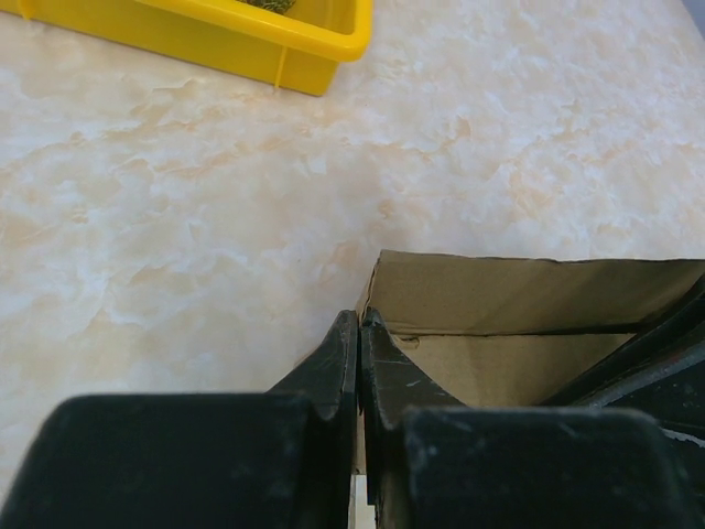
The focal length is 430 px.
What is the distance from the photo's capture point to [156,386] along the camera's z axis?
0.714 ft

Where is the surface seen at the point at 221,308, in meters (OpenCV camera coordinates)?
(-0.076, 0.024, 0.241)

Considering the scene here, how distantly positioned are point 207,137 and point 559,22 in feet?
1.321

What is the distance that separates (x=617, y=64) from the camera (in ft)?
1.524

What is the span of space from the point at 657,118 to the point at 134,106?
19.55 inches

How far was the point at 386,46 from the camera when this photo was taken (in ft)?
1.173

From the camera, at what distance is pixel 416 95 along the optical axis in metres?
0.349

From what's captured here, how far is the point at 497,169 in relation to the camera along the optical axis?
348 millimetres

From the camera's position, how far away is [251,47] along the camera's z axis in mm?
267

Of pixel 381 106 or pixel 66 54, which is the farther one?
pixel 381 106

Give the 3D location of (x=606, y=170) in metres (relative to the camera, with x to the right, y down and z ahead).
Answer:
(0.229, -0.088, 0.394)

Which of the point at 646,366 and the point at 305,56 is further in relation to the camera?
the point at 305,56

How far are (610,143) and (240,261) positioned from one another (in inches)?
14.46

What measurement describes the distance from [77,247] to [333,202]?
15.0cm

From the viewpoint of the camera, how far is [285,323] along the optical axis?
250 mm

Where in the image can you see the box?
(518, 298)

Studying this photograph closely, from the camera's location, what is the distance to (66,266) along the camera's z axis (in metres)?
0.224

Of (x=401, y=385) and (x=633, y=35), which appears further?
(x=633, y=35)
